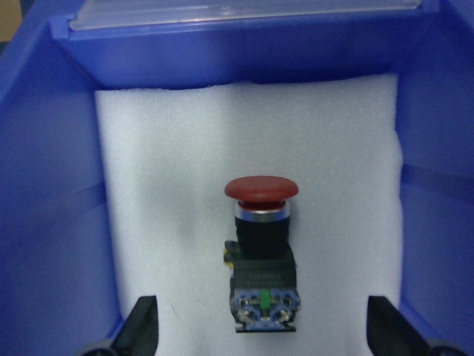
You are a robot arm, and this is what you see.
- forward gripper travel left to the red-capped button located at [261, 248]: 1.9 cm.
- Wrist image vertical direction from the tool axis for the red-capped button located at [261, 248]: Up.
